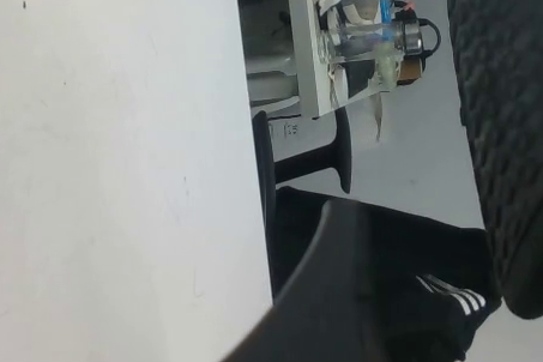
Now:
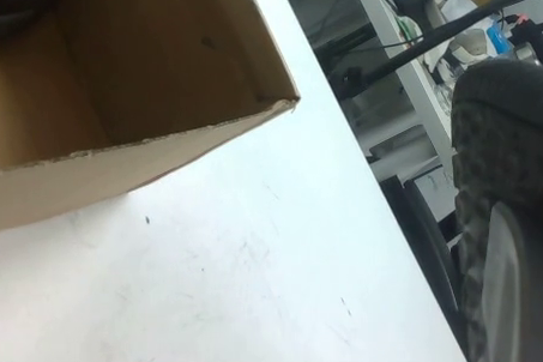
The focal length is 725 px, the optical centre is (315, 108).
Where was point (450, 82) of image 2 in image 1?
[334, 31]
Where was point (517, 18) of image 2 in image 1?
[404, 4]
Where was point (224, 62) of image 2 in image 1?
out of view
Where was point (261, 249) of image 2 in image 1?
[127, 94]
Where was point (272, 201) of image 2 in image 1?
[151, 54]
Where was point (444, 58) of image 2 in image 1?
[335, 7]
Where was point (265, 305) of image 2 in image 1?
[114, 147]
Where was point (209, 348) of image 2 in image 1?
[48, 162]
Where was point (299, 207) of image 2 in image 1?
[173, 73]
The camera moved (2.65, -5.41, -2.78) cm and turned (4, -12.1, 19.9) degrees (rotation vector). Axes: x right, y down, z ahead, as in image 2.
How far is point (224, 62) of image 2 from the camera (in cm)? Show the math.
In image 1: out of view, so can't triangulate
Depth ≈ 41.1 cm
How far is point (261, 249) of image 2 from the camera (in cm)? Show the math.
In image 1: (127, 94)
Lens distortion: small
Without the rotation = (127, 94) rotated by (-4, 12.1, -19.9) degrees = (296, 181)
Shift in y = 181 - 249 = -68 px
Pixels from centre = 181 - 108 = 73 px
Depth = (focal length × move down - pixels from centre × move ahead) / shift = (725 × (-5.41) - 73 × (-2.78)) / (-68) = (-3922.25 - (-202.94)) / (-68) = -3719.31 / (-68) = 54.7 cm
